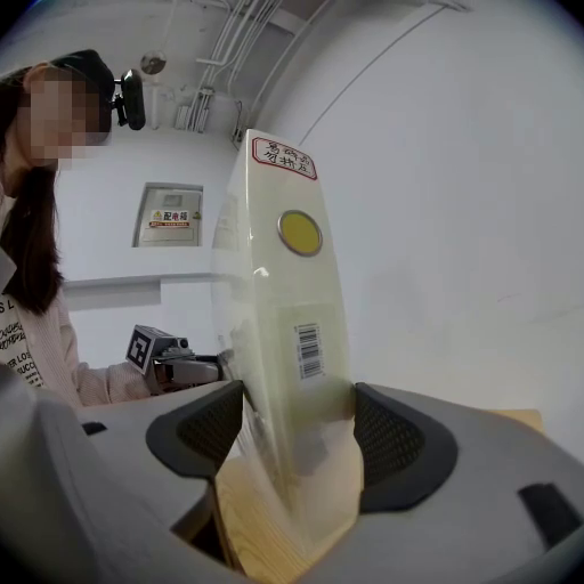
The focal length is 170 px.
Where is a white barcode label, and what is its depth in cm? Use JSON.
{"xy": [308, 350], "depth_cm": 8.1}
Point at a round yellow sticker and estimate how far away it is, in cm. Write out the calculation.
Pixel: (301, 233)
Edge pixels: (282, 215), (318, 251)
Size in pixels = √((318 − 282)² + (251 − 215)²) = 51 px
Real size ≈ 2.7 cm
Depth = focal length × real size ÷ size in pixels = 170 × 2.7 ÷ 51 = 9.0 cm
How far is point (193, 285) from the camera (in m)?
0.96
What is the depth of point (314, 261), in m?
0.09
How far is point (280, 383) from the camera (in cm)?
7.3
